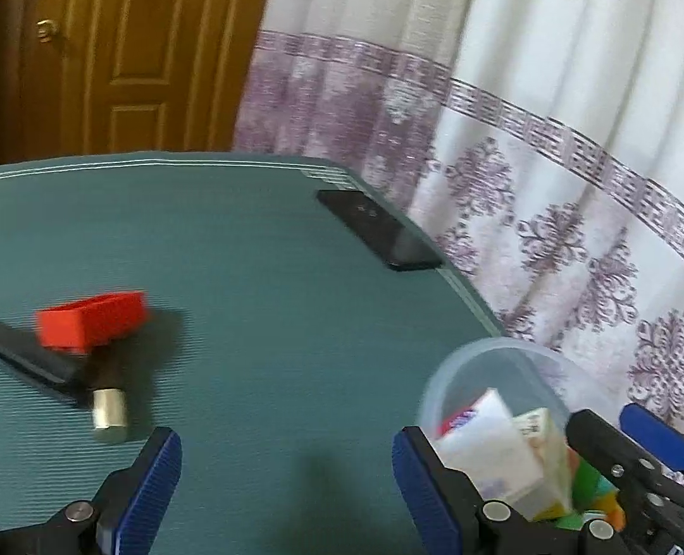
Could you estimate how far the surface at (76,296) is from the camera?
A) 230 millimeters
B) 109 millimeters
A
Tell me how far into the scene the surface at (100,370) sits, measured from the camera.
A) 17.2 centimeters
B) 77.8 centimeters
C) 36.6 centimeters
A
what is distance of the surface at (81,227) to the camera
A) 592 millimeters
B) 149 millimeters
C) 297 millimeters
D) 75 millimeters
C
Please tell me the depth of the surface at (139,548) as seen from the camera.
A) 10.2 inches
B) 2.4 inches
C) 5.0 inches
B
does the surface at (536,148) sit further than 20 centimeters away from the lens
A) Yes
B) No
A
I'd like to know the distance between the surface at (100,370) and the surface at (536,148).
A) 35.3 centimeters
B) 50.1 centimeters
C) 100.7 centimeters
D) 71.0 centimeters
B
